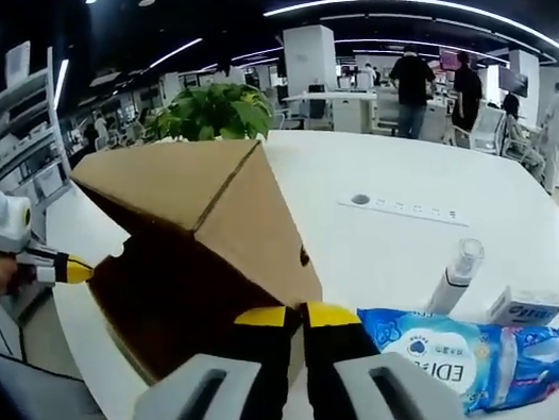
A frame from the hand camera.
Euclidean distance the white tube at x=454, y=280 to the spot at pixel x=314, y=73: 5.51 m.
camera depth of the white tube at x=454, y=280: 0.16 m.
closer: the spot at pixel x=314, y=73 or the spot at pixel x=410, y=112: The spot at pixel x=410, y=112.
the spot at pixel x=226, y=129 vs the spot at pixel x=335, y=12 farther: The spot at pixel x=335, y=12.
